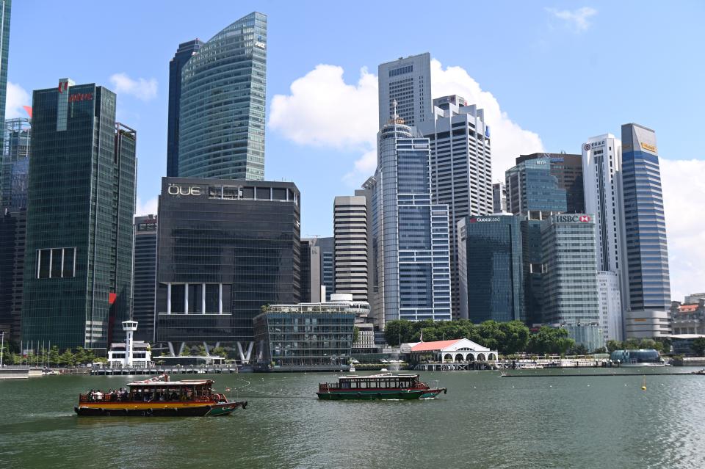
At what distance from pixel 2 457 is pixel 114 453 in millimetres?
10094

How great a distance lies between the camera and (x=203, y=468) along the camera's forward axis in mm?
63625

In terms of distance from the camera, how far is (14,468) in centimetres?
6372

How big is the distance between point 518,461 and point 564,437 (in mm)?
15640

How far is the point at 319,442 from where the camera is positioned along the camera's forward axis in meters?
77.2

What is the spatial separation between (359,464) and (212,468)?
42.8ft

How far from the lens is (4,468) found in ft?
209

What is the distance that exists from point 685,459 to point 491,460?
1815cm

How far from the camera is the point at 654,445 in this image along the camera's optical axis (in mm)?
74938

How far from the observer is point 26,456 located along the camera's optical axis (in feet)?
228

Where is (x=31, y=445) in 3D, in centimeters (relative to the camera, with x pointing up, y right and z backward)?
(-2220, -3377, -7600)

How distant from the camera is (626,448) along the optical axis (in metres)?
72.9

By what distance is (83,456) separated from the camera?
69.8 metres

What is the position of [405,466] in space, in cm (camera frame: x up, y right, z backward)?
(-2069, 468, -6431)

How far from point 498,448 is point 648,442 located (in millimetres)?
17093

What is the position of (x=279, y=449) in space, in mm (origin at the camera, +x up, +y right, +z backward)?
(-21811, -7407, -73125)

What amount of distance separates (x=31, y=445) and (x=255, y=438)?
916 inches

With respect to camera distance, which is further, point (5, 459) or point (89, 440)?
point (89, 440)

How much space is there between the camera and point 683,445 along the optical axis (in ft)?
247
